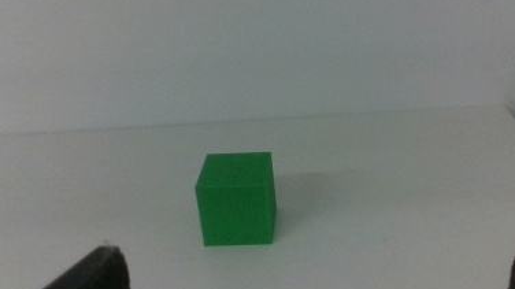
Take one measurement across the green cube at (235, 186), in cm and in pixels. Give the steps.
True size ~ 6.7 cm
Edges: (234, 154), (237, 244)
Apparent size = sqrt((237 - 234)**2 + (244 - 154)**2) = 90 px
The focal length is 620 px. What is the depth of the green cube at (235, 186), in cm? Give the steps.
Distance from the camera = focal length * true size / apparent size = 620 * 6.7 / 90 = 46.2 cm
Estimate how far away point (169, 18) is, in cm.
60.6
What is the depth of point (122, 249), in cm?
45.9
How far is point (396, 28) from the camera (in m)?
0.613
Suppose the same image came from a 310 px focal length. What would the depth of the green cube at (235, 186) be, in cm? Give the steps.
Distance from the camera = focal length * true size / apparent size = 310 * 6.7 / 90 = 23.1 cm
